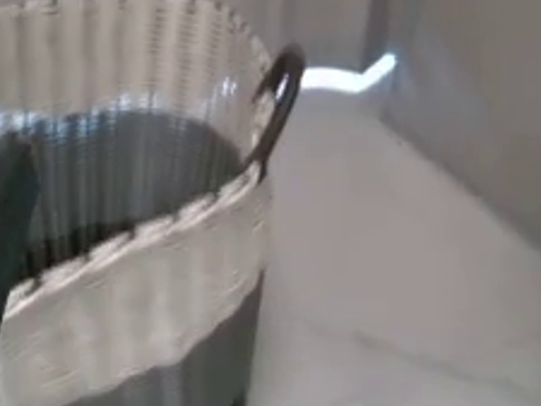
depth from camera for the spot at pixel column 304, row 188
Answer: 1338 millimeters.
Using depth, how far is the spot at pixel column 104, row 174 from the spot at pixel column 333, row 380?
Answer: 396 millimeters.
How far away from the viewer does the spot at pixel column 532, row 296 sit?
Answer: 1173 millimeters.
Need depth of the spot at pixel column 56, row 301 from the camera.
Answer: 569 millimeters.
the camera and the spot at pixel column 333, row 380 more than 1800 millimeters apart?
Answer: No.
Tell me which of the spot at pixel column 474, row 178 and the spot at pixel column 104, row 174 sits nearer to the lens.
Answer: The spot at pixel column 104, row 174.
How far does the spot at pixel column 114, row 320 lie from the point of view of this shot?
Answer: 622 millimeters.
